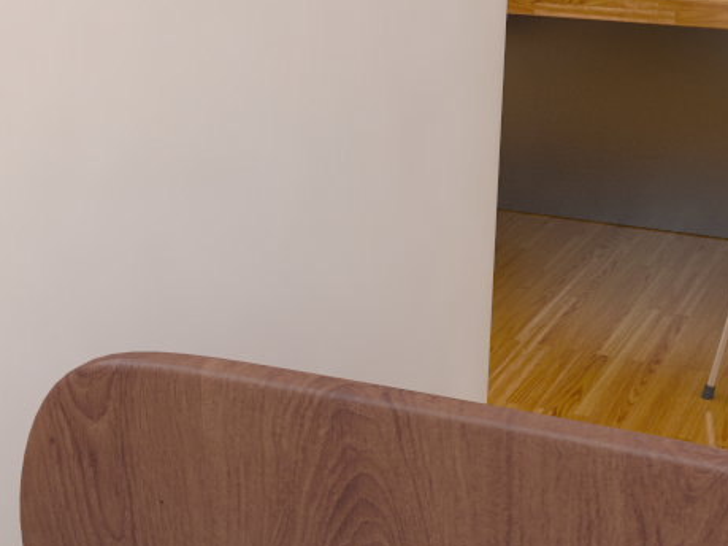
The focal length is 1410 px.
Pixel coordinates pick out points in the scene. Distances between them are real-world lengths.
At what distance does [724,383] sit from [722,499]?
1.98 meters

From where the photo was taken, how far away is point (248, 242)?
658 millimetres

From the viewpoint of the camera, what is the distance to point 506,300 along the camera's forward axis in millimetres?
2715

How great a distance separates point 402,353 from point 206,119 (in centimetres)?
17

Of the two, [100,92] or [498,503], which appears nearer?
[498,503]

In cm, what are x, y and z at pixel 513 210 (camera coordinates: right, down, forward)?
(35, -15, 335)

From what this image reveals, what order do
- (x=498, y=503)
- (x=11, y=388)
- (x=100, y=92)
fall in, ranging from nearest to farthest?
(x=498, y=503) → (x=100, y=92) → (x=11, y=388)

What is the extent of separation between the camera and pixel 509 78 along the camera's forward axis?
3.26 metres

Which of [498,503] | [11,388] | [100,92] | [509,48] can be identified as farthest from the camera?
[509,48]

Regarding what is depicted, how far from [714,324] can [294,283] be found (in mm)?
2060

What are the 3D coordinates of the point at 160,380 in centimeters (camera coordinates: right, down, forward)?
(-7, 4, 49)

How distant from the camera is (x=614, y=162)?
3.21 m

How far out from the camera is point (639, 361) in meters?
2.43

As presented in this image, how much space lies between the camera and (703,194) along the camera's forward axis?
3.15 m

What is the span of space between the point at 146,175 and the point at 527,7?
74.9 inches

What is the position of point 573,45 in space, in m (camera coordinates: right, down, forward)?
(0.47, -0.52, 3.18)

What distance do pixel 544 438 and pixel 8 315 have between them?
1.00ft

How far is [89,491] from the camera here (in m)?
0.50

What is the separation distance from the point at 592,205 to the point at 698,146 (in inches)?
11.1

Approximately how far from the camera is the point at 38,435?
1.66 feet

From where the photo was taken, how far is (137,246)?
2.11ft

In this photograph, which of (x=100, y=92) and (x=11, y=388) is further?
(x=11, y=388)
